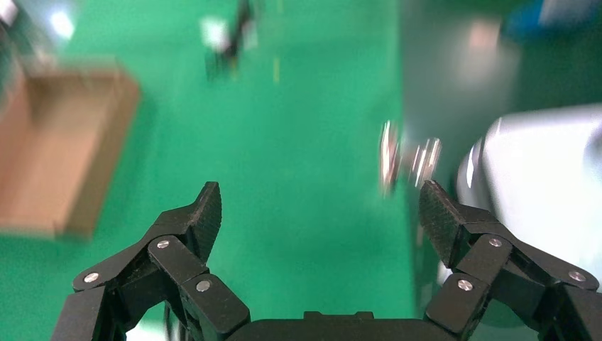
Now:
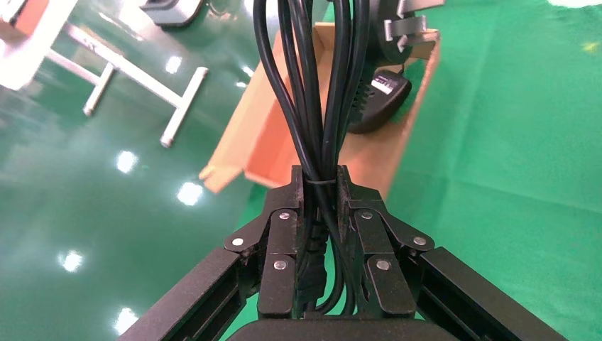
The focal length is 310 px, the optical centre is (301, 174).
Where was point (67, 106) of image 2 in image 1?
out of view
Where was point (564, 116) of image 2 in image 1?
[216, 112]
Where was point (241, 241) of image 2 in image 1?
on the gripper
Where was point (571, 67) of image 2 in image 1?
[219, 77]
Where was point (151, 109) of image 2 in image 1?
out of view
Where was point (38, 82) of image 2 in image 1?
out of view
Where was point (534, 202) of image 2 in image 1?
[199, 178]
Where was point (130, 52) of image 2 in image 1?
out of view
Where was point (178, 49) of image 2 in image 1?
out of view
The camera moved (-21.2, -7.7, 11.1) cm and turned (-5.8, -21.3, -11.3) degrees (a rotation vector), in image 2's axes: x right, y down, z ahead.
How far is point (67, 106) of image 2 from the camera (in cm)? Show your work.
Match in image 1: out of view, so can't triangulate
Depth ~ 226.3 cm
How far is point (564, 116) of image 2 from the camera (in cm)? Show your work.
Match in image 1: (216, 112)
Lens distortion: small
Without the rotation = (216, 112) rotated by (5.8, 21.3, 11.3) degrees = (349, 76)
Parallax in x = 349 - 564 = -215 px
Pixels from centre = 349 - 301 = 48 px
Depth = (focal length * move right - pixels from centre * move ahead) / parallax = (310 * (-21.2) - 48 * 11.1) / (-215) = (-6572 - 532.8) / (-215) = -7104.8 / (-215) = 33.0 cm
